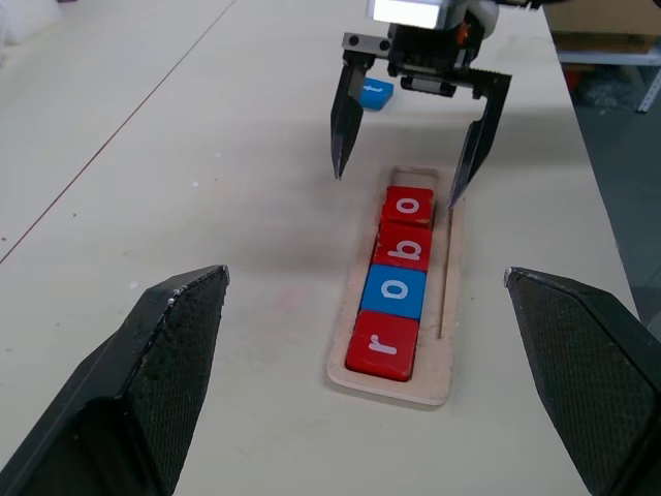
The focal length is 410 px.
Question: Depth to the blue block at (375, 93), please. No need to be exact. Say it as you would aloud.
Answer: Thirty-four centimetres.

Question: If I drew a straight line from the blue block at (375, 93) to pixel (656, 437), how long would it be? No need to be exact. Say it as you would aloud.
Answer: Thirty-three centimetres.

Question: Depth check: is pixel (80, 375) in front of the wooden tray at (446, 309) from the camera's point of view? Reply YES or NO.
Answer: YES.

